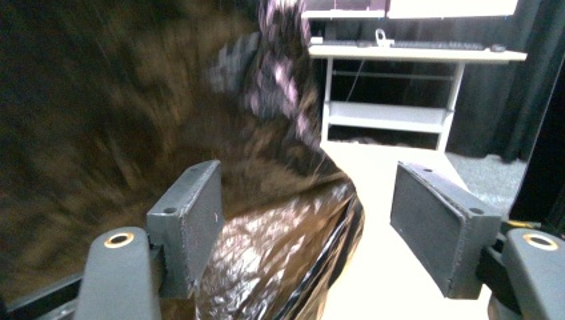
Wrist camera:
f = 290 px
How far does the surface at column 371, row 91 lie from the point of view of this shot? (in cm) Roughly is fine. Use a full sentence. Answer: The camera is separated from the surface at column 371, row 91 by 188 centimeters.
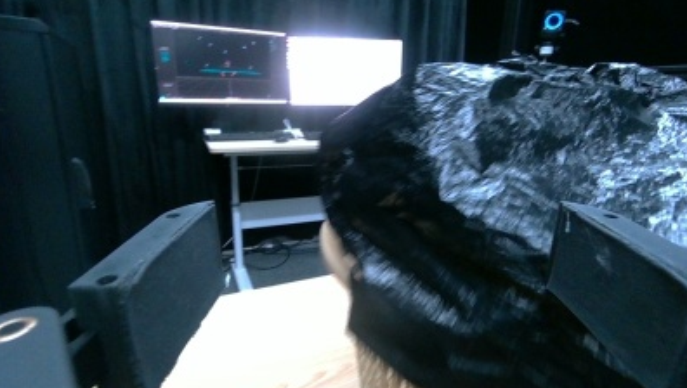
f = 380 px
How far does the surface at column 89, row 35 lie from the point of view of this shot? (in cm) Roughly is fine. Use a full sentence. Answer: The camera is separated from the surface at column 89, row 35 by 172 centimeters.
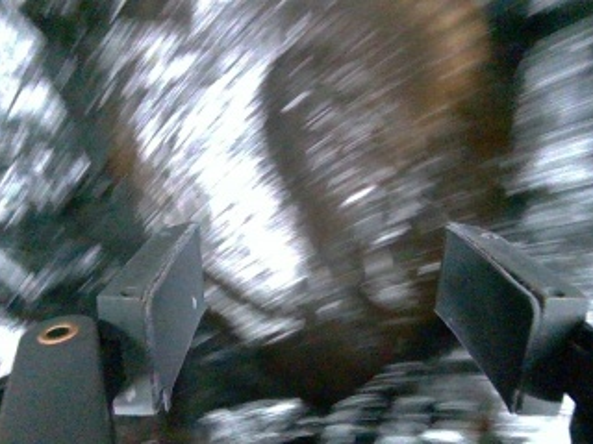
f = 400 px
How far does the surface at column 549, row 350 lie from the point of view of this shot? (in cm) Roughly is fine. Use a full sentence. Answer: The camera is separated from the surface at column 549, row 350 by 7 centimeters.
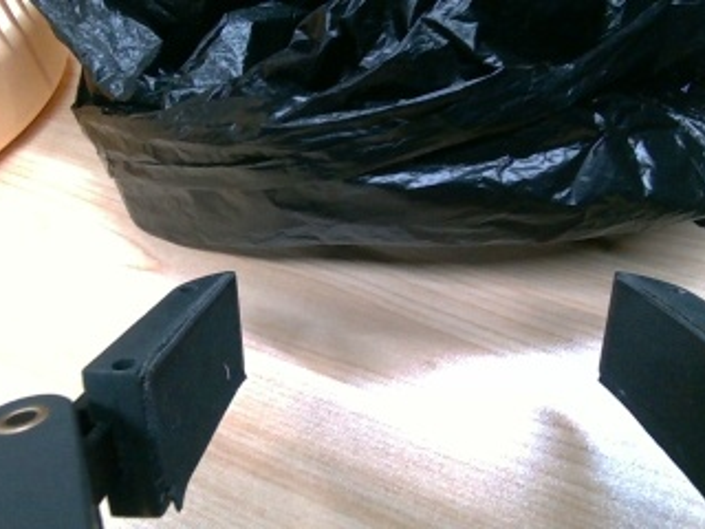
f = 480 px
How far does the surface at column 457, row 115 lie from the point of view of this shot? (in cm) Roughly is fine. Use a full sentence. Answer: The camera is separated from the surface at column 457, row 115 by 10 centimeters.
